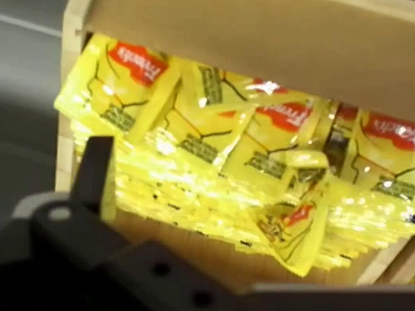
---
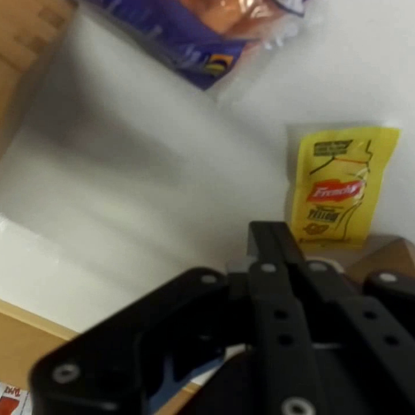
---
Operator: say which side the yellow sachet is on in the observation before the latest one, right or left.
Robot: left
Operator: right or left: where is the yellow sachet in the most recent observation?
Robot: right
